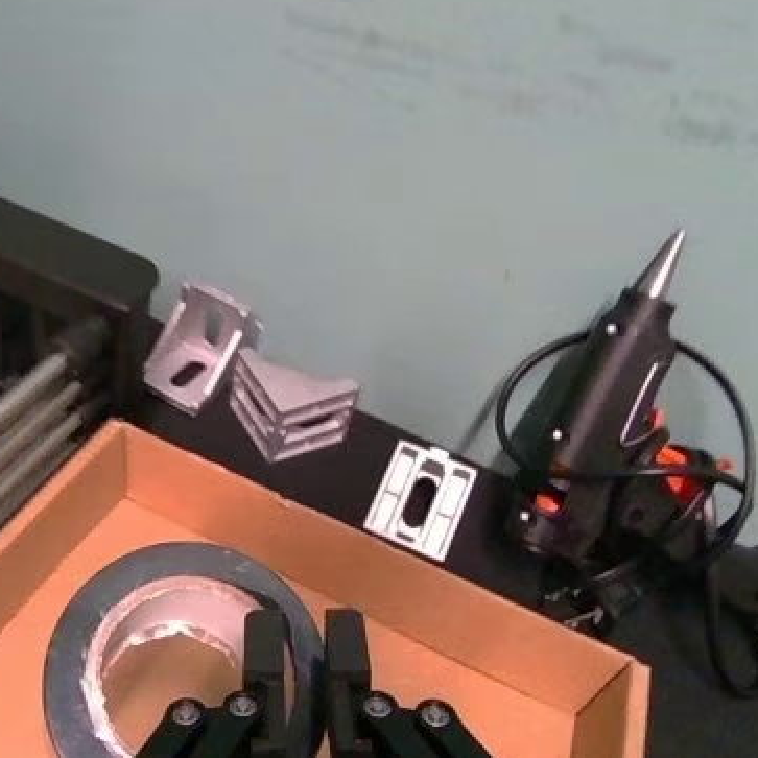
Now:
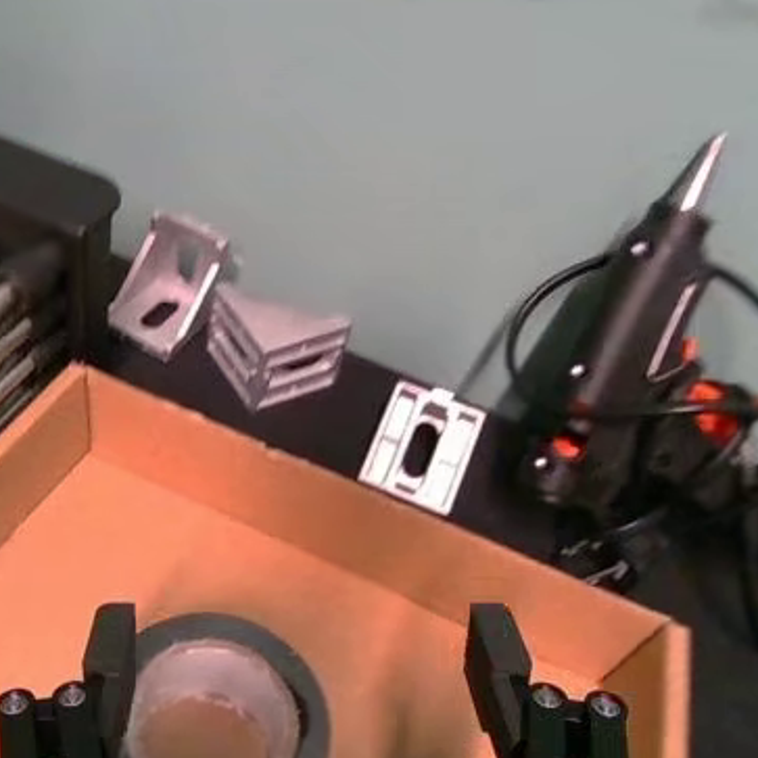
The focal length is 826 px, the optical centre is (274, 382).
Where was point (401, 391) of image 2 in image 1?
[403, 449]
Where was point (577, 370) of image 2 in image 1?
[557, 434]
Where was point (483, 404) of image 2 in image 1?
[477, 462]
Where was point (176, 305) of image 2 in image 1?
[203, 366]
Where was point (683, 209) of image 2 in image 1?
[651, 295]
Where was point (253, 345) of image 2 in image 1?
[271, 405]
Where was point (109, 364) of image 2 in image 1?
[143, 419]
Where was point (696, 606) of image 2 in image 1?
[669, 649]
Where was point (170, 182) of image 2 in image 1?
[200, 256]
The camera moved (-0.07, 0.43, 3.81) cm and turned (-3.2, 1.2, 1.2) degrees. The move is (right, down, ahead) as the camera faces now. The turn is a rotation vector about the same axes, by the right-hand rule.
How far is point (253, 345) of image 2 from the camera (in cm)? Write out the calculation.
In image 1: (271, 405)
Lens distortion: small
With the camera's turn undone = (271, 405) rotated by (3.2, -1.2, -1.2) degrees = (254, 359)
Shift in y = 359 − 345 = 14 px
Pixels from centre = 359 − 382 = -23 px
Depth = (focal length × move down − pixels from centre × move ahead) / shift = (826 × 0.43 − (-23) × 3.81) / 14 = (355.18 − (-87.63)) / 14 = 442.81 / 14 = 31.6 cm
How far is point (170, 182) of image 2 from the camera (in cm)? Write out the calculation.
In image 1: (200, 256)
Lens distortion: small
With the camera's turn undone = (200, 256) rotated by (3.2, -1.2, -1.2) degrees = (179, 210)
Shift in y = 210 − 182 = 28 px
Pixels from centre = 210 − 382 = -172 px
Depth = (focal length × move down − pixels from centre × move ahead) / shift = (826 × 0.43 − (-172) × 3.81) / 28 = (355.18 − (-655.32)) / 28 = 1010.5 / 28 = 36.1 cm
